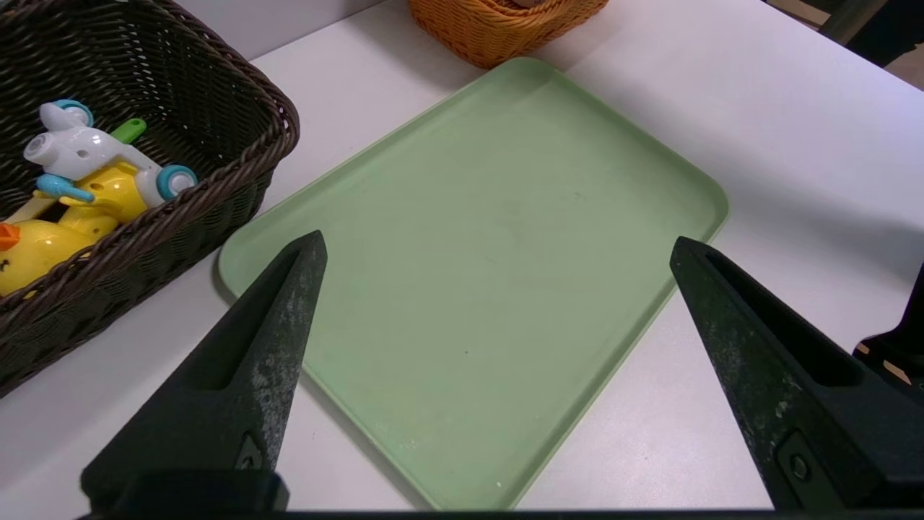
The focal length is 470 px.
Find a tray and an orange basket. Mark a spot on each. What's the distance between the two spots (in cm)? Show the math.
Tray: pixel (502, 219), depth: about 39.6 cm
Orange basket: pixel (489, 29), depth: about 43.0 cm
Difference across the image: about 17.9 cm
Depth difference = 43.0 - 39.6 = 3.4 cm
Straight-line distance = sqrt(difference across the image^2 + depth difference^2) = sqrt(17.9^2 + 3.4^2) = 18.2 cm
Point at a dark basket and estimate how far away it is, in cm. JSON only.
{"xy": [126, 56], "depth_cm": 34.0}
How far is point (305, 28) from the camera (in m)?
0.47
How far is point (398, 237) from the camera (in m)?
0.37
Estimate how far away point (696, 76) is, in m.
0.55
